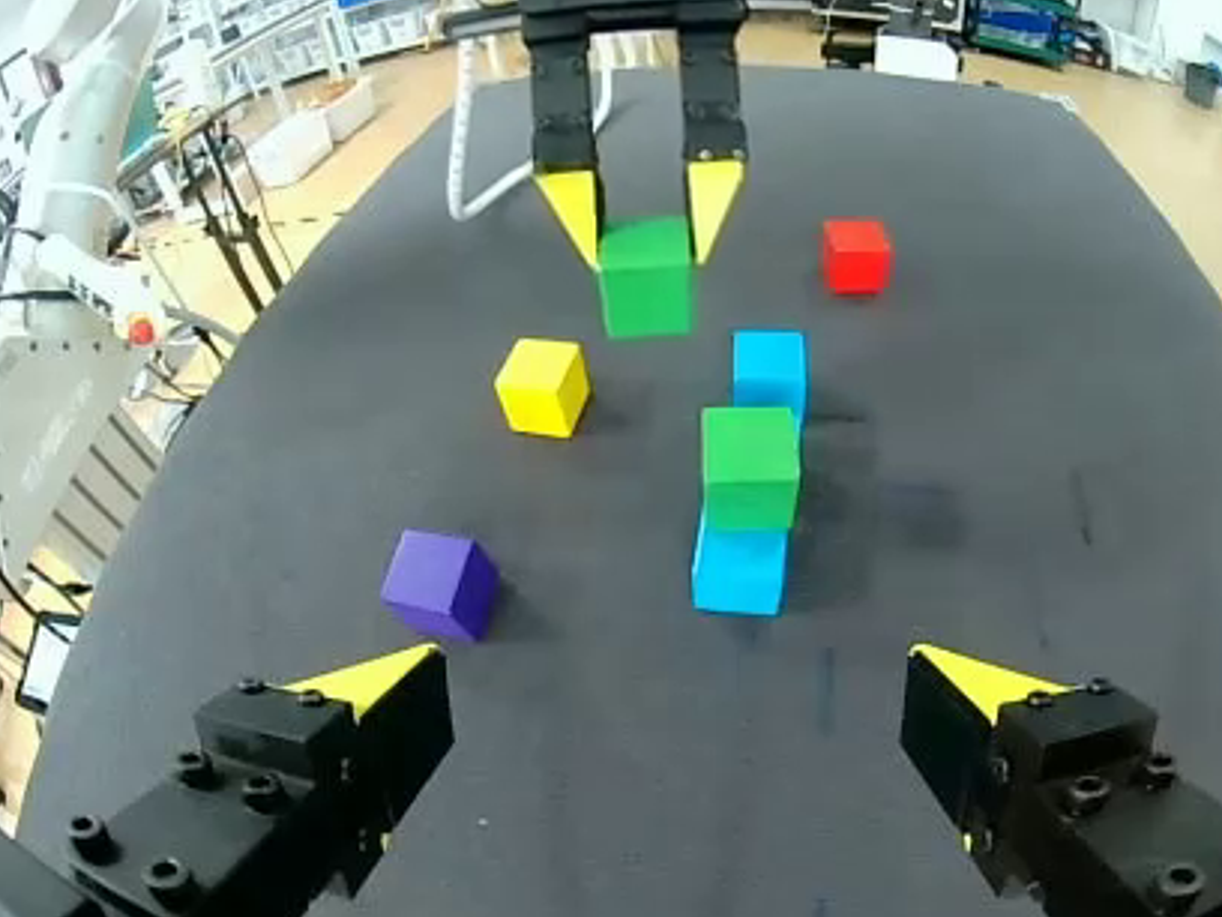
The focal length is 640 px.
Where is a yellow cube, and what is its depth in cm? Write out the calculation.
Pixel: (543, 388)
Opposite edges: (542, 340), (542, 433)
Span in pixels = 433 − 340 = 93 px
Real span ≈ 4.1 cm
Depth = focal length × real span / span in pixels = 640 × 4.1 / 93 = 28.2 cm
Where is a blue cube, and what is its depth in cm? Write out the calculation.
Pixel: (771, 358)
Opposite edges: (736, 374), (808, 378)
Span in pixels = √((808 − 736)² + (378 − 374)²) = 72 px
Real span ≈ 3.0 cm
Depth = focal length × real span / span in pixels = 640 × 3.0 / 72 = 26.7 cm
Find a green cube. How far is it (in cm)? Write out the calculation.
Pixel: (750, 442)
Opposite edges: (750, 409), (750, 528)
Span in pixels = 528 − 409 = 119 px
Real span ≈ 3.9 cm
Depth = focal length × real span / span in pixels = 640 × 3.9 / 119 = 21.0 cm
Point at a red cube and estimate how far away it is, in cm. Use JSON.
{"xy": [855, 253], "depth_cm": 31.9}
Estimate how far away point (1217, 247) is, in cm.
170.3
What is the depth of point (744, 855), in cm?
16.7
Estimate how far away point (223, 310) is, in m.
1.72
